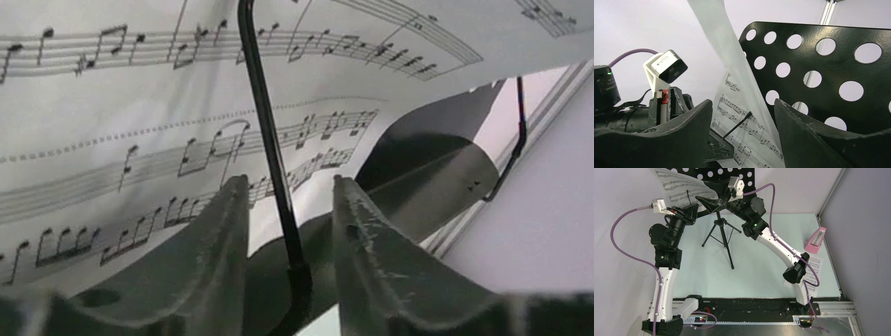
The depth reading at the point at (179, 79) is 5 in.
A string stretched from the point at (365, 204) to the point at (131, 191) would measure 2 in.
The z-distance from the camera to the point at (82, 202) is 5 in.
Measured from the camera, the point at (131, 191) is 5 in away.
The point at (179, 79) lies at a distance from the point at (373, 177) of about 7 in.
